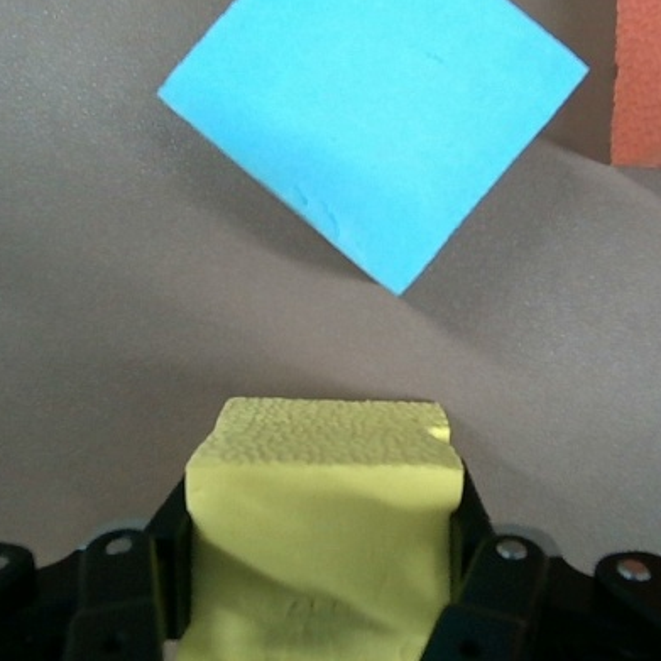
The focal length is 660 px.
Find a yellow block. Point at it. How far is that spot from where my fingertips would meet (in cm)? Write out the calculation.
Where the fingertips would meet: pixel (331, 510), depth ≈ 16.4 cm
Yellow block: pixel (320, 501), depth ≈ 12.6 cm
Ahead = object depth - fingertip depth = 12.6 - 16.4 = -3.8 cm
Right of the fingertips ≈ 0.0 cm
Down from the fingertips ≈ -1.6 cm
Total distance = √(ahead² + right² + down²) = √((-3.8)² + 0.0² + (-1.6)²) = 4.1 cm
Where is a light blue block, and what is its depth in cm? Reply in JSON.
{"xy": [372, 81], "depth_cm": 12.5}
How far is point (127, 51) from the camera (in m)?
0.18
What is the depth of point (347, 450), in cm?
13.7
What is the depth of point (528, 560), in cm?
11.2
